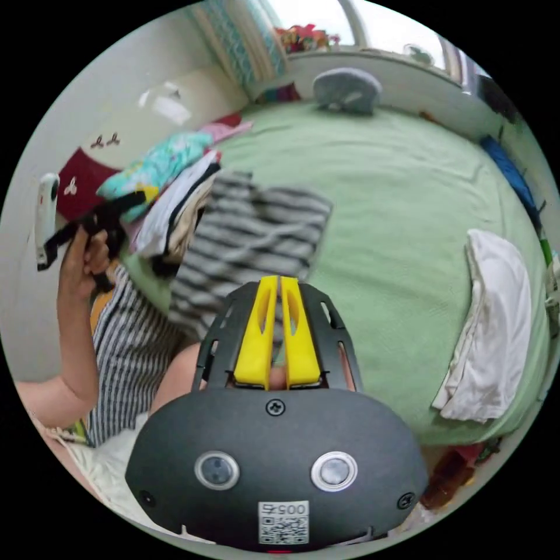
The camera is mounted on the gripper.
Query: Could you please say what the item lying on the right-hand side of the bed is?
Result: It is a piece of folded white cloth, possibly a garment.
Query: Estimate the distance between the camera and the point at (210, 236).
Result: 32.5cm
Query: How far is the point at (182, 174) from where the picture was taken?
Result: 46.0cm
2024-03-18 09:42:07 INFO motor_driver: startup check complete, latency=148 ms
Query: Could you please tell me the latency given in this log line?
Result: 148 ms
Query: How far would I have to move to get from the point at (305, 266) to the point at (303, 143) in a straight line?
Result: 48.1cm
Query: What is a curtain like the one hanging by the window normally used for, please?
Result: It is normally used to block light and give privacy at a window.
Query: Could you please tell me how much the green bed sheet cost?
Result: Sorry, the photo can't show that.
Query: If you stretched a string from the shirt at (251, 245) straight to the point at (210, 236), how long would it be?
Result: 10.7cm
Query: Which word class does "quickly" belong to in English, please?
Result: It's an adverb.
